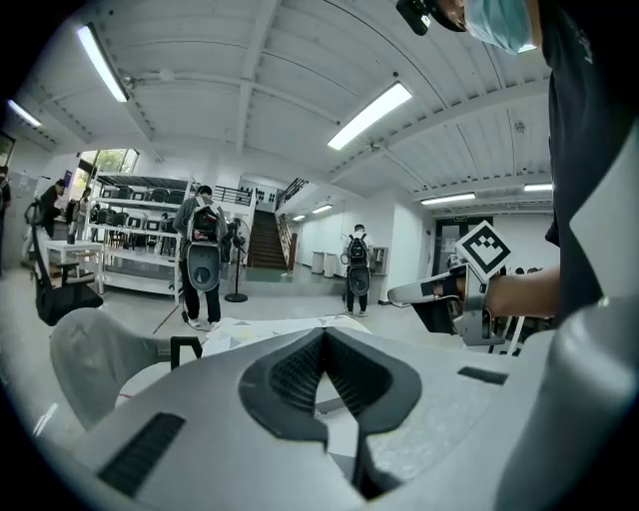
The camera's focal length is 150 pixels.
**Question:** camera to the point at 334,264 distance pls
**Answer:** It's roughly 453.2 cm from the lens.

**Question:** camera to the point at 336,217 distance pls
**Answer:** It's roughly 480.8 cm from the lens.

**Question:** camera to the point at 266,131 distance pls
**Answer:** It's roughly 209.2 cm from the lens.

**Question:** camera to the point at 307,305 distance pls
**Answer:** It's roughly 275.8 cm from the lens.

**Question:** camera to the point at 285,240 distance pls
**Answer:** It's roughly 492.1 cm from the lens.

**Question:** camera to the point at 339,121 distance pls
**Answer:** It's roughly 178.3 cm from the lens.

